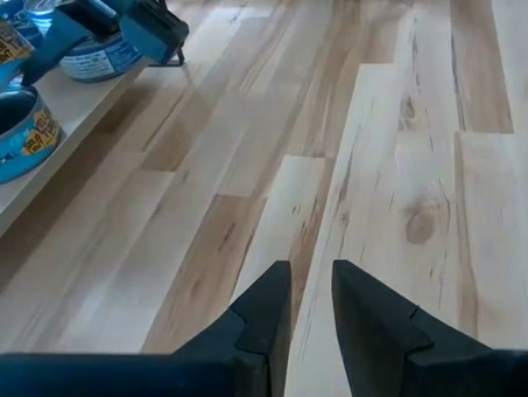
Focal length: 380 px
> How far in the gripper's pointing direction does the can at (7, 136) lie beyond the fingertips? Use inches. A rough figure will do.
6
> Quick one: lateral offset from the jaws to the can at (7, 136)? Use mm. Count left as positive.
200
